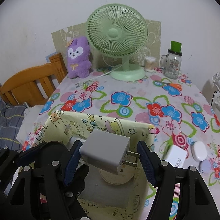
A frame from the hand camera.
Prompt: In this picture, how far from the camera is the floral tablecloth located at (122, 101)?
Response: 34.2cm.

Prompt: Which is farther away in this picture, the purple plush located at (78, 57) or the white plug-in charger located at (105, 152)?
Response: The purple plush.

Prompt: please estimate depth for the jar located at (172, 64)
Response: 38.3cm.

Prompt: Can you measure the green fan located at (119, 40) to the point at (149, 137)?
Response: 30.4cm.

Prompt: Depth to the point at (195, 98), please.
Response: 31.9cm.

Prompt: The point at (118, 60) and the purple plush located at (78, 57): distance?
Response: 22.0cm.

Prompt: For this image, determine the depth of the green fan located at (119, 40).
Response: 28.4cm.

Prompt: Depth check: which is nearer the camera, the point at (149, 137) or the point at (118, 60)?
Response: The point at (149, 137).

